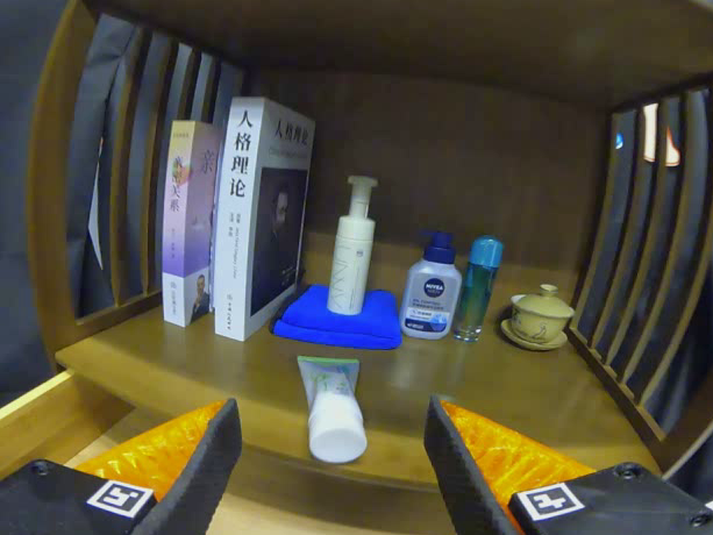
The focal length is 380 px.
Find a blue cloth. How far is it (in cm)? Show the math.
Pixel: (368, 330)
Edge pixels: (284, 312), (396, 321)
Size in pixels = sqrt((396 - 284)^2 + (321 - 312)^2) = 112 px
True size: about 12.2 cm
Distance = focal length * true size / size in pixels = 380 * 12.2 / 112 = 41.4 cm
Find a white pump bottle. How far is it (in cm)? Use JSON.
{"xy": [358, 228], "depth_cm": 42.2}
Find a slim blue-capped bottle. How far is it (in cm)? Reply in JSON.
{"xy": [487, 245], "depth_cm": 39.1}
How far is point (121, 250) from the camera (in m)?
0.351
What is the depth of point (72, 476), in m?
0.062
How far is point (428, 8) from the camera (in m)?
0.250
